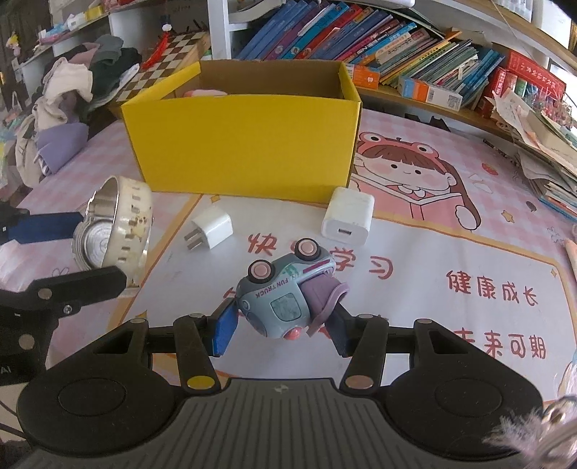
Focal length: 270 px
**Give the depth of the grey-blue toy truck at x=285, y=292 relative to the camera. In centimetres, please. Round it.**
13 centimetres

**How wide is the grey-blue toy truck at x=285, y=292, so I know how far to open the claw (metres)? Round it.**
0.05 metres

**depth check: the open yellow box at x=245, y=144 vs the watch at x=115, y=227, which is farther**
the open yellow box

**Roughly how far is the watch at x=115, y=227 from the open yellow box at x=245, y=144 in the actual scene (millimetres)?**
161 millimetres

